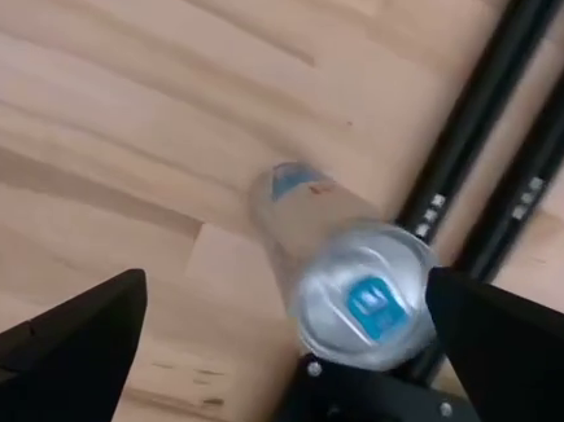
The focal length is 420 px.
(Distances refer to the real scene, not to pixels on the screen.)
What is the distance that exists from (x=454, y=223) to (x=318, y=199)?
147mm

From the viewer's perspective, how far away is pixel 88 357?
0.241 ft

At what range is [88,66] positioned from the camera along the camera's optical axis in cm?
22.7

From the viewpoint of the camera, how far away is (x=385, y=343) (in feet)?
0.471

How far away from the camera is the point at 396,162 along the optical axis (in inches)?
10.83

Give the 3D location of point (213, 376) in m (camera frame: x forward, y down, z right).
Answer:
(0.296, 0.118, -0.049)

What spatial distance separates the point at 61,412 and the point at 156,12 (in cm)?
21.7

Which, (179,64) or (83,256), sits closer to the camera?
(179,64)

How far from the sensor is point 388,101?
26.3cm

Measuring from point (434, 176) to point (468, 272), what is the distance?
7.1 centimetres

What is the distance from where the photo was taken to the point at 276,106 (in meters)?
0.252

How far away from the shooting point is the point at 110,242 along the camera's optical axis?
257mm

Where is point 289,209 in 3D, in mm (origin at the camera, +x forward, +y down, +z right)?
(190, -1, 3)

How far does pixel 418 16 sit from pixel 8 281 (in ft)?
0.980

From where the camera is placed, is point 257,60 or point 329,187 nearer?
point 329,187

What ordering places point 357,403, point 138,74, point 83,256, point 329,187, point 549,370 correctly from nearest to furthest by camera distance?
1. point 549,370
2. point 329,187
3. point 138,74
4. point 83,256
5. point 357,403

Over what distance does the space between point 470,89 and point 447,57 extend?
24 millimetres

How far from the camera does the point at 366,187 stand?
0.905ft

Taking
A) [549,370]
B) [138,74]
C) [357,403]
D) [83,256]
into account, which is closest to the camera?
[549,370]

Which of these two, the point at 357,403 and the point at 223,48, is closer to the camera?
the point at 223,48

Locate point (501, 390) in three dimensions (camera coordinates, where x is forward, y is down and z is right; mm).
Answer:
(83, 35, 42)

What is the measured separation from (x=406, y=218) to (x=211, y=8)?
0.174 metres

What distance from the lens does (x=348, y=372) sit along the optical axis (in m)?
0.284
